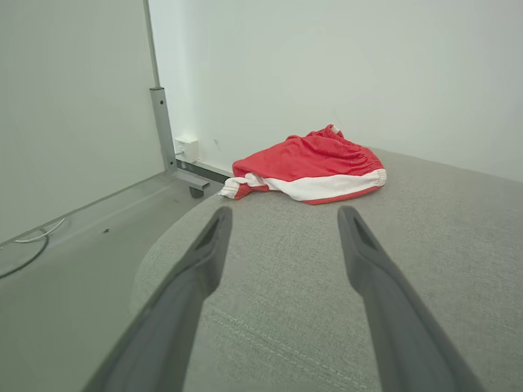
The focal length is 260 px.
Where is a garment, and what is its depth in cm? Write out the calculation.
Pixel: (308, 164)
Endpoints: (222, 195), (372, 152)
Size in pixels = √((372 - 222)² + (195 - 152)²) = 156 px
True size ≈ 22.9 cm
Distance from the camera = focal length · true size / size in pixels = 260 · 22.9 / 156 = 38.2 cm
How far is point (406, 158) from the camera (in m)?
0.509
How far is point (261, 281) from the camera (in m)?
0.269
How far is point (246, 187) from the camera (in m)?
0.379
